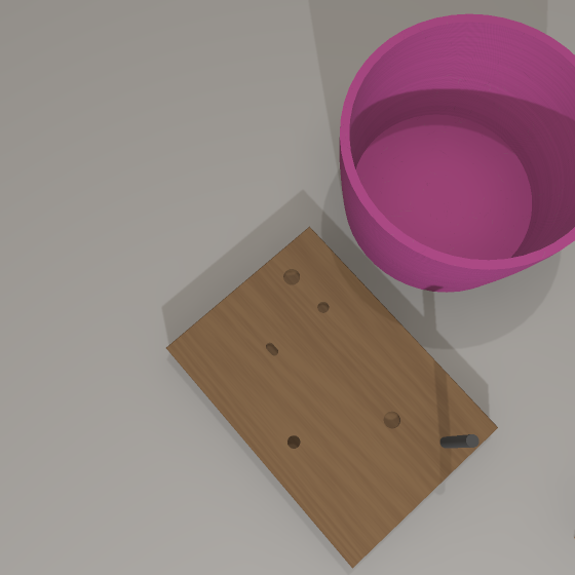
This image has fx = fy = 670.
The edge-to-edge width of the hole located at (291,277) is 1 cm.
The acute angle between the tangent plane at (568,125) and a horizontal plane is 84°.
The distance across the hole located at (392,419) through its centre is 1 cm.
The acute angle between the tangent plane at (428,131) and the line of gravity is 90°.
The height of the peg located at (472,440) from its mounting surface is 5 cm.
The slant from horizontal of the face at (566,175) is 84°.
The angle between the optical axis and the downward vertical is 14°.
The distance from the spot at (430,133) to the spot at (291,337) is 16 cm.
